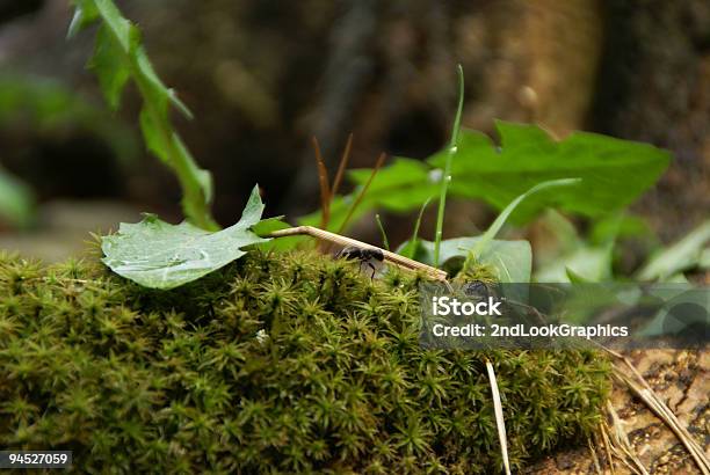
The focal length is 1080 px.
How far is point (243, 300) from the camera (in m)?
0.22
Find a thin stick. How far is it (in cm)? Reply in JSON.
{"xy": [362, 245], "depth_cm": 24.6}
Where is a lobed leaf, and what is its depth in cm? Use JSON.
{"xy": [179, 248], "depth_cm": 23.7}
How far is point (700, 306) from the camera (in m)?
0.27
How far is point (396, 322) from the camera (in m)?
0.23
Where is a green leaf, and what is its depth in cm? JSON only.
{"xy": [521, 174], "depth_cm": 30.5}
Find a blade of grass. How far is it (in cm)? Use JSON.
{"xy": [448, 170], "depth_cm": 26.6}
